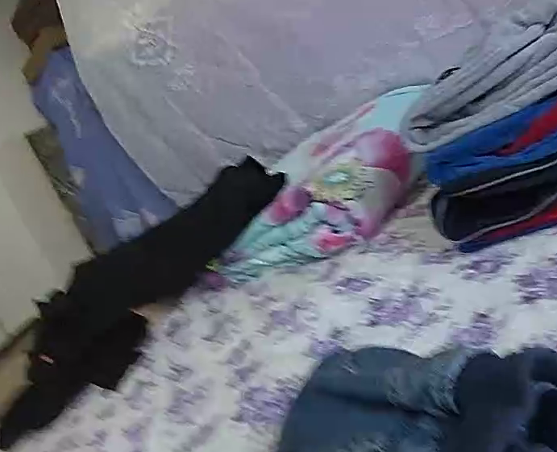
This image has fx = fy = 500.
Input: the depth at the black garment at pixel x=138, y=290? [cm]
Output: It's roughly 96.6 centimetres from the lens.
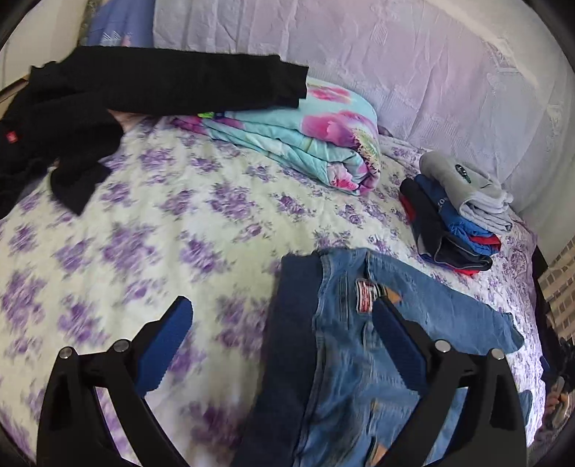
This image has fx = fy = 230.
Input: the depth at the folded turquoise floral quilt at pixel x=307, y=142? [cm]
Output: It's roughly 38.0 centimetres from the lens.
